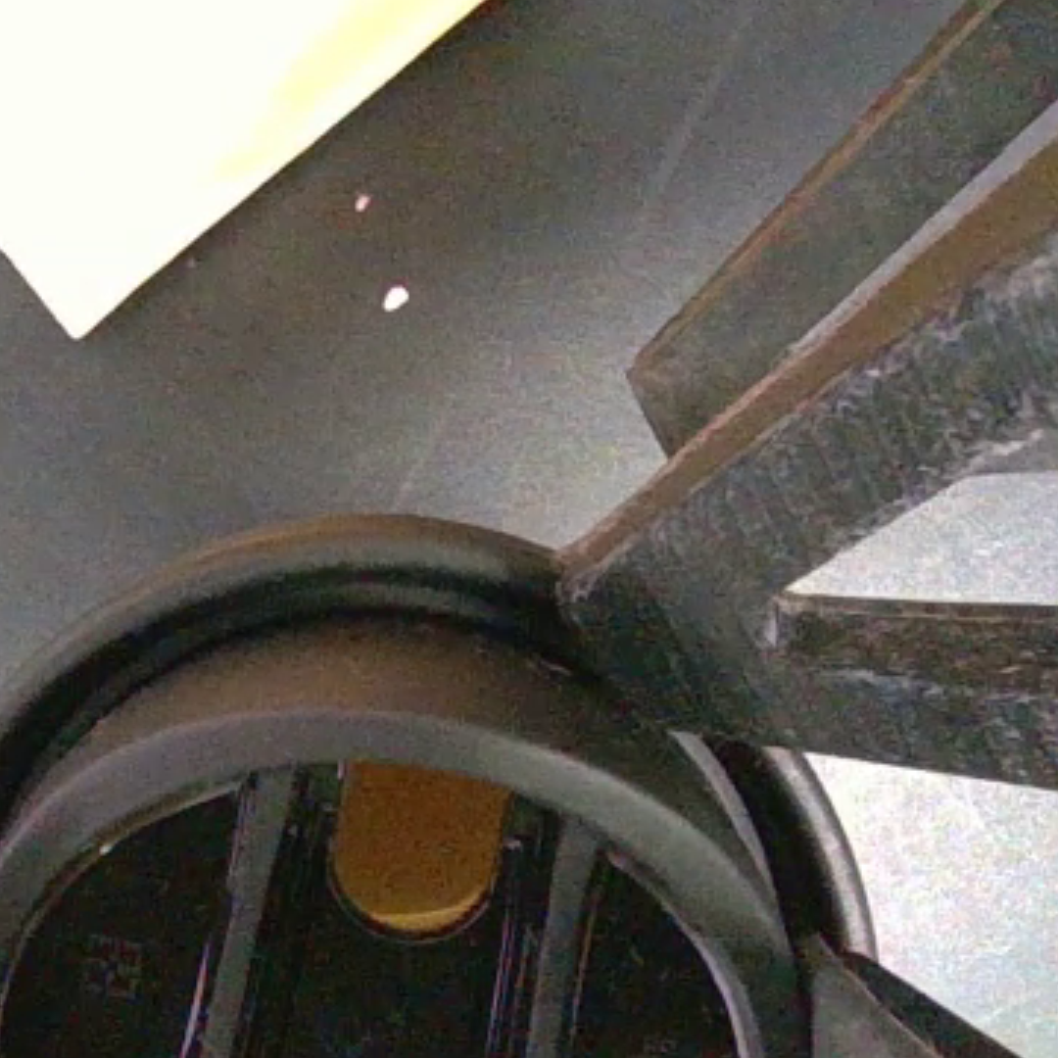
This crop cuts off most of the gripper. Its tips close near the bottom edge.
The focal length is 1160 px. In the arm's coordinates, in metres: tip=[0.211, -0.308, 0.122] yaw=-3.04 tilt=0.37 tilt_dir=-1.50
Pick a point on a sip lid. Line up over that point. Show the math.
Sip lid: at (362, 988)
Going straight down, the gripper lands at: (372, 1012)
Gap right in the image ≈ -0.001 m
Gap up in the image ≈ 0.003 m
Image right, in the arm's axes = (cos(yaw), sin(yaw)) = (cos(-3.04), sin(-3.04)) = (-0.995, -0.101)
Image up, in the arm's axes = (-sin(yaw), cos(yaw)) = (0.101, -0.995)
Move = gap right · image right + gap up · image up = -0.001 · (-0.995, -0.101) + 0.003 · (0.101, -0.995) = (0.001, -0.003) m
Goal = tip + move = (0.211, -0.308) + (0.001, -0.003) = (0.212, -0.311) m
Distance to move = √(0.001² + (-0.003)²) = 0.003 m
Lined up already (within 0.02 m)? 0.003 < 0.02, so yes
